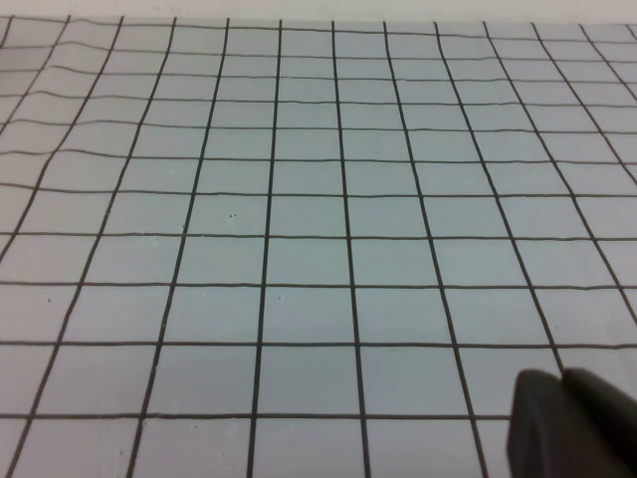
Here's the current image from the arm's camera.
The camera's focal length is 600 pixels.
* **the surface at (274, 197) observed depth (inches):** 16.4
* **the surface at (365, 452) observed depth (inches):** 11.1
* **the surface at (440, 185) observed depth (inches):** 17.2
